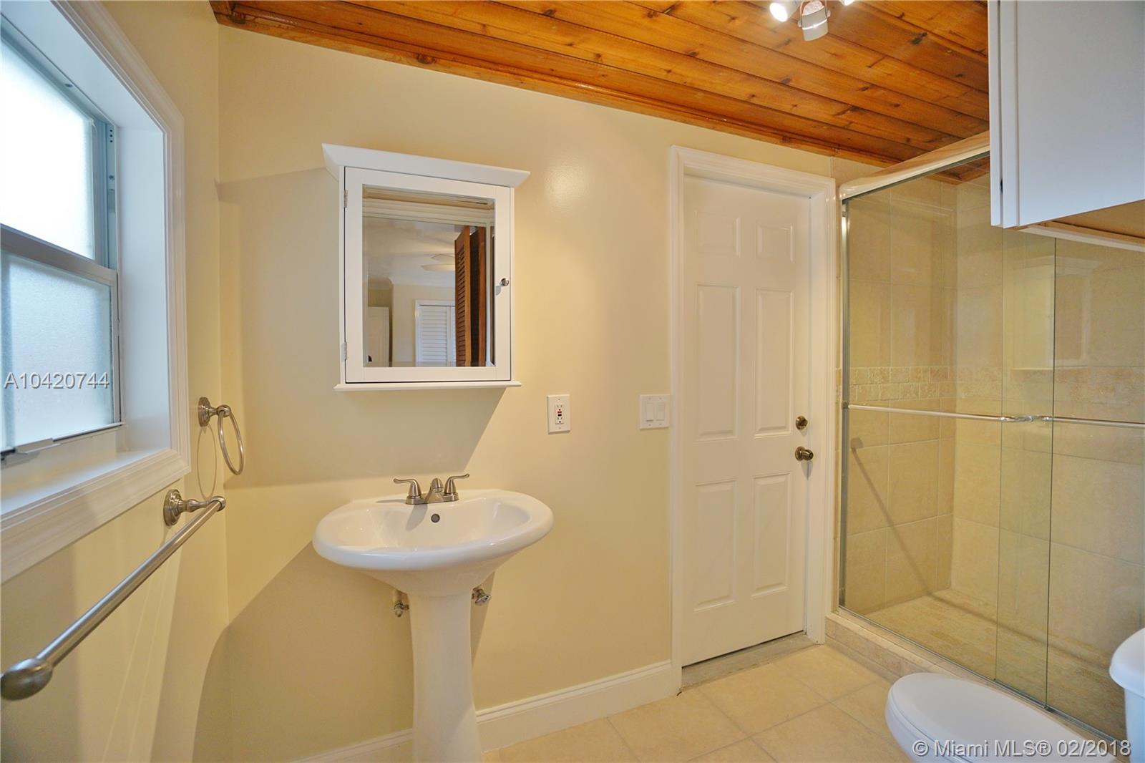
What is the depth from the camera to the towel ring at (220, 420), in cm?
113.7
